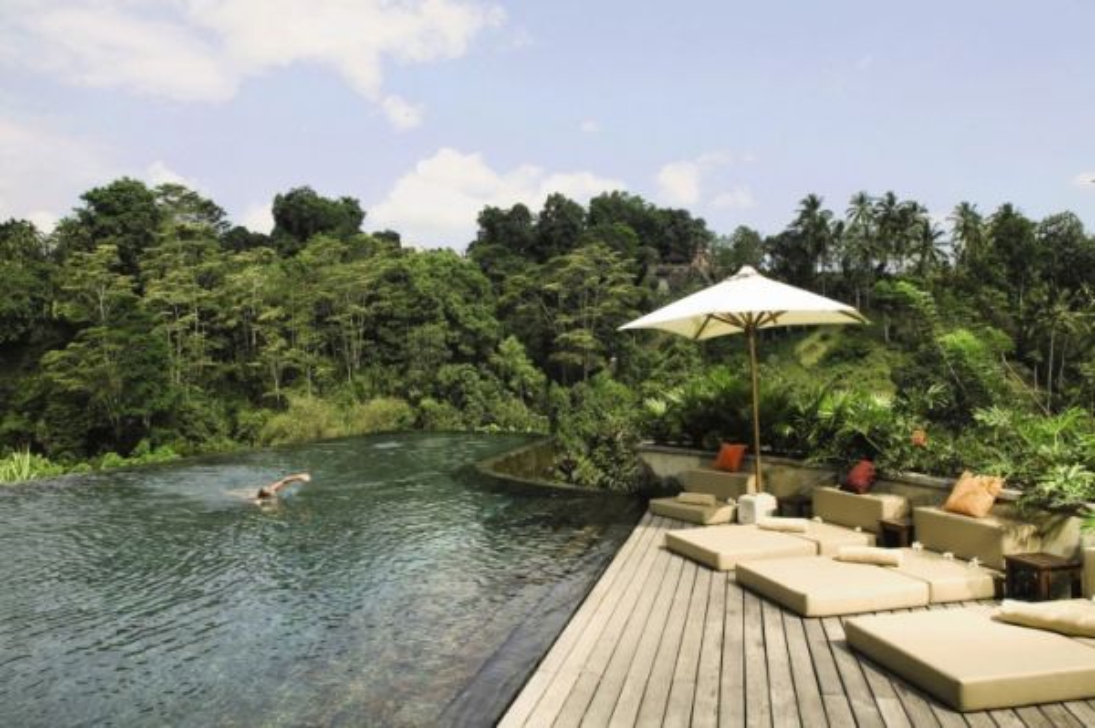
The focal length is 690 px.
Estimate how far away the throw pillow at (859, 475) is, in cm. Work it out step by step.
Edges: (868, 457), (855, 493)
Real size ≈ 32.8 cm
Size in pixels = √((868 - 855)² + (493 - 457)²) = 38 px
Distance from the camera = focal length × real size / size in pixels = 690 × 32.8 / 38 = 595.6 cm
